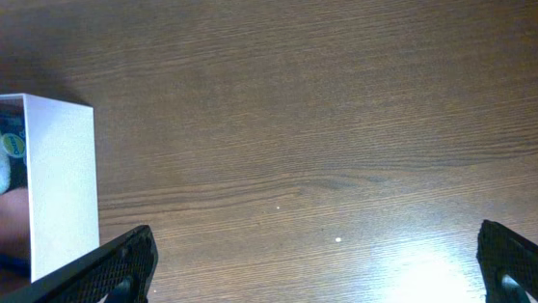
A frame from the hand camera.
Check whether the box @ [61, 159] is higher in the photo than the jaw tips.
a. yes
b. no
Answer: a. yes
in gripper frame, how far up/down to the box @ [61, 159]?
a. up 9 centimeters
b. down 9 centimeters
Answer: b. down 9 centimeters
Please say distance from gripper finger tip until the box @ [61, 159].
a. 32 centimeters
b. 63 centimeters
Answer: a. 32 centimeters
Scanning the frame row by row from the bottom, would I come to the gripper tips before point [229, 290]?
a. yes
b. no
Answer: b. no
